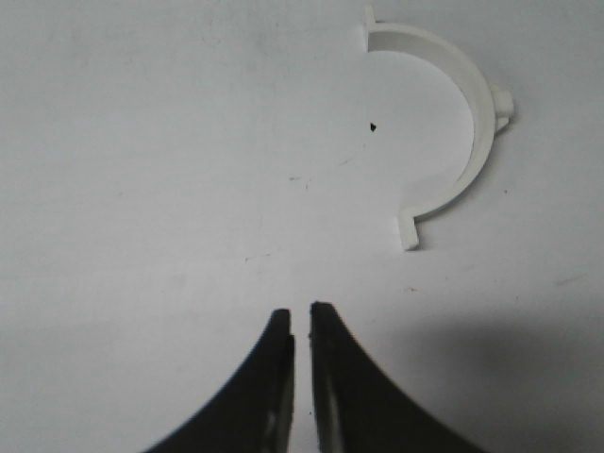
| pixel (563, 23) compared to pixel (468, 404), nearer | Pixel (468, 404). |
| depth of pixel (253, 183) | 285 mm. |
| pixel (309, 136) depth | 289 mm. |
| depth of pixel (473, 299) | 258 mm. |
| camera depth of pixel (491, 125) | 258 mm. |
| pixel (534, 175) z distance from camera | 271 mm. |
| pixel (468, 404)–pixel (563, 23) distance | 236 mm. |
